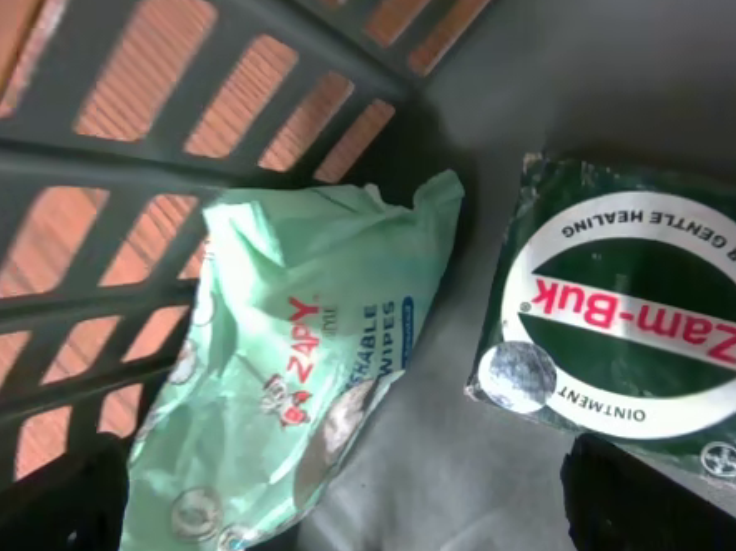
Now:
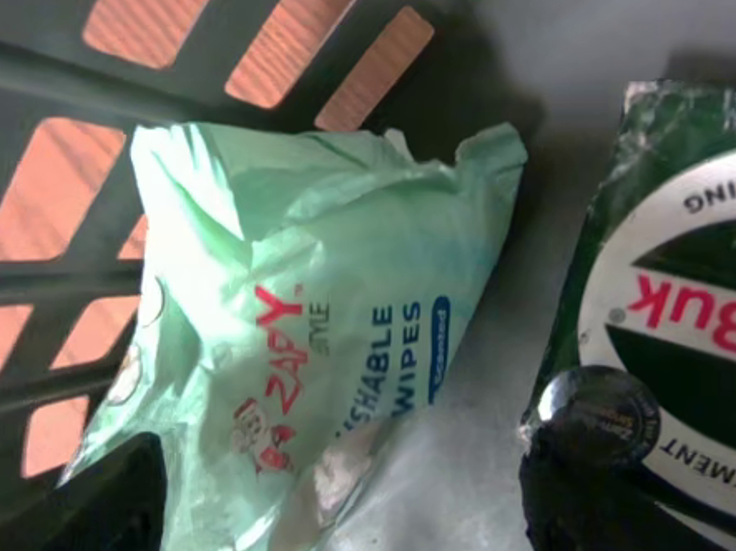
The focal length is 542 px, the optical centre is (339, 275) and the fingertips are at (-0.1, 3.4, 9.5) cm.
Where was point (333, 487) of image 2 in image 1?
[337, 436]
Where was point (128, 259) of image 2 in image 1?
[183, 279]
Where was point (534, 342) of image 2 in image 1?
[472, 328]
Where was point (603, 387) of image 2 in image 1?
[519, 355]
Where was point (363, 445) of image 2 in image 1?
[357, 402]
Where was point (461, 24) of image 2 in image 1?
[413, 103]
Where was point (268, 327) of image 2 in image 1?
[295, 323]
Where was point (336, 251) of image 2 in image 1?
[340, 270]
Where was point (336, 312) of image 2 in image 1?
[340, 310]
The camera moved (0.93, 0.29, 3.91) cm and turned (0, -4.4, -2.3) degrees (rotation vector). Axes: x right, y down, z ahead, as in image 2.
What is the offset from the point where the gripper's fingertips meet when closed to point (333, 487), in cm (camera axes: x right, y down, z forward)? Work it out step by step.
Same point in image 1: (337, 436)
Lens distortion: small
Without the rotation = (337, 436) rotated by (0, 4.4, 2.3) degrees = (372, 437)
Parallax in y = 437 - 487 = -50 px
Pixels from centre = 437 - 275 = 162 px
Depth = (focal length × move down - pixels from centre × move ahead) / parallax = (542 × 0.29 - 162 × 3.91) / (-50) = (157.18 - 633.42) / (-50) = -476.24 / (-50) = 9.5 cm
Right of the camera = (x - centre x) × depth / focal length = (333 - 339) × 9.5 / 542 = -0.1 cm
Down from the camera = (y - centre y) × depth / focal length = (487 - 275) × 9.5 / 542 = 3.7 cm
Offset = (right, down, depth) - fingertips = (-0.1, 3.7, 9.5) - (-0.1, 3.4, 9.5) = (0.0, 0.3, 0.0) cm
Is that point where the fingertips would close? yes
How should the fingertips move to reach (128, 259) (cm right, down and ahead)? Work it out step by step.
Same point in image 1: (183, 279)
Lens distortion: small
Without the rotation = (183, 279) rotated by (0, 4.4, 2.3) degrees = (227, 274)
Parallax in x = 227 - 128 = 99 px
Pixels from centre = 227 - 339 = -112 px
Depth = (focal length × move right - pixels from centre × move ahead) / parallax = (542 × 0.93 - (-112) × 3.91) / 99 = (504.06 - (-437.92)) / 99 = 941.98 / 99 = 9.5 cm
Right of the camera = (x - centre x) × depth / focal length = (128 - 339) × 9.5 / 542 = -3.7 cm
Down from the camera = (y - centre y) × depth / focal length = (259 - 275) × 9.5 / 542 = -0.3 cm
Offset = (right, down, depth) - fingertips = (-3.7, -0.3, 9.5) - (-0.1, 3.4, 9.5) = (-3.6, -3.7, 0.0) cm
Is that point where the fingertips would close? no
